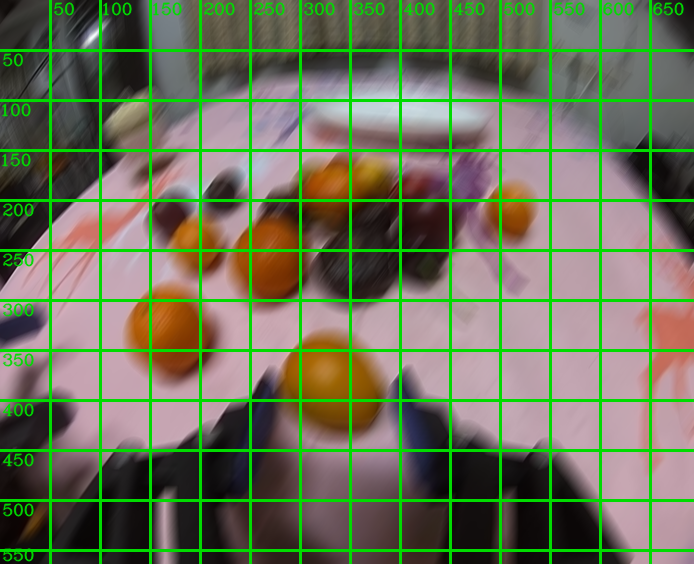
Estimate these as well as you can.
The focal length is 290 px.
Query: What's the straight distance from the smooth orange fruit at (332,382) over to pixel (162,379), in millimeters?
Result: 100
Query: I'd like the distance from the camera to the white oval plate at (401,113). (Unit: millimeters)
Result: 401
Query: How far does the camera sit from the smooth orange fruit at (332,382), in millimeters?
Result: 96
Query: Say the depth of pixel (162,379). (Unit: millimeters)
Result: 127
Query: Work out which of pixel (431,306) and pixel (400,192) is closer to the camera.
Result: pixel (431,306)
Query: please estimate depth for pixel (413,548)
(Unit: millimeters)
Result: 71
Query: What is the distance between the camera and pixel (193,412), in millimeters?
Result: 114
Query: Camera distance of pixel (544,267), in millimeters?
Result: 169
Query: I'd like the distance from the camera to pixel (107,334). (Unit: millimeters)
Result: 149
